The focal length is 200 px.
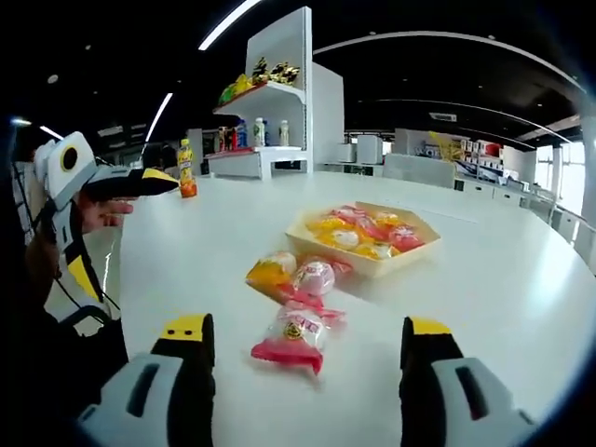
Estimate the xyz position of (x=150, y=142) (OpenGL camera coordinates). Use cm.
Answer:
(-503.8, 262.5, -439.6)

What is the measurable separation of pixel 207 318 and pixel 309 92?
1.286 metres

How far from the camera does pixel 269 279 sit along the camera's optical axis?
173 mm

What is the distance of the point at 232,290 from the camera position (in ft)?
0.587

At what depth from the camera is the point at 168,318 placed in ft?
0.424

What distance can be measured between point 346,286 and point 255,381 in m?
0.125

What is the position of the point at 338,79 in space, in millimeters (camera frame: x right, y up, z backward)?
(612, 2789, -2986)

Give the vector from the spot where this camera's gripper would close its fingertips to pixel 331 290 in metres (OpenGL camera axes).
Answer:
(0.013, -0.008, -0.054)

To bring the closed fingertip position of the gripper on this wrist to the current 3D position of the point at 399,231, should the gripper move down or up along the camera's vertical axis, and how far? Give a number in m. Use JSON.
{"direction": "up", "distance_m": 0.046}

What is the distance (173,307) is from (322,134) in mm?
3150

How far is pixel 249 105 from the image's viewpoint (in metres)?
1.124

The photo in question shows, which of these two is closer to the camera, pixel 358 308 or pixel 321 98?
pixel 358 308

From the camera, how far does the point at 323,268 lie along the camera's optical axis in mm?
176

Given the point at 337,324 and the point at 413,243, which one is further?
the point at 413,243

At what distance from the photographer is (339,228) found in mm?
260

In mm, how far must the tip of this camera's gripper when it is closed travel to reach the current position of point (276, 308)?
51

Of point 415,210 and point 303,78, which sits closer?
point 415,210

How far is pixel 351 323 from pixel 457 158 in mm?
7535

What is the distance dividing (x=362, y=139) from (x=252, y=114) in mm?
1640

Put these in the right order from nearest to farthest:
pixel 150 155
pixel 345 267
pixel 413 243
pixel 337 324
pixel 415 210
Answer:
pixel 337 324
pixel 345 267
pixel 413 243
pixel 415 210
pixel 150 155

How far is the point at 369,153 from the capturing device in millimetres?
2392

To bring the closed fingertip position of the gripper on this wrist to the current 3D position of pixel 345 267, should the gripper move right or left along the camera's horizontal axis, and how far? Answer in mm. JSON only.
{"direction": "right", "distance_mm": 26}

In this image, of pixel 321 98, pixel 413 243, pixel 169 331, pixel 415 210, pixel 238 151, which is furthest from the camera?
pixel 321 98

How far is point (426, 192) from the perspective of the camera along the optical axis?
68.0cm

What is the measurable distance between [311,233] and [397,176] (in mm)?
1017

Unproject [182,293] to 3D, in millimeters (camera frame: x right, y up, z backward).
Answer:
(-129, -72, -164)

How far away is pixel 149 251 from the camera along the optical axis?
243 millimetres
